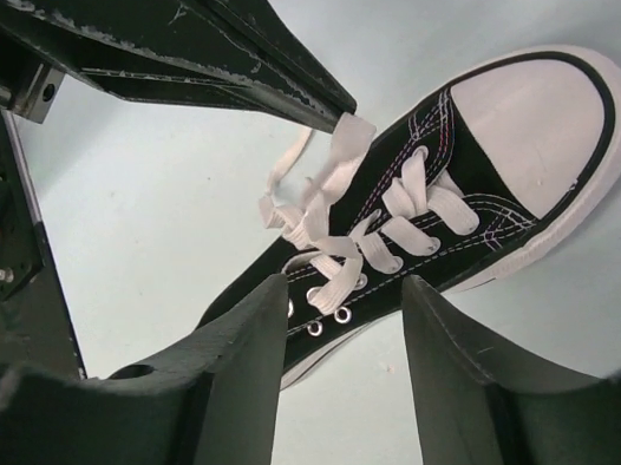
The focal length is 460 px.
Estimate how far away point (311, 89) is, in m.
0.139
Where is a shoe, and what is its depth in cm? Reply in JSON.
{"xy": [490, 171], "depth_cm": 17.8}
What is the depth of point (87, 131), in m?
0.394
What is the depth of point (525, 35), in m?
0.220
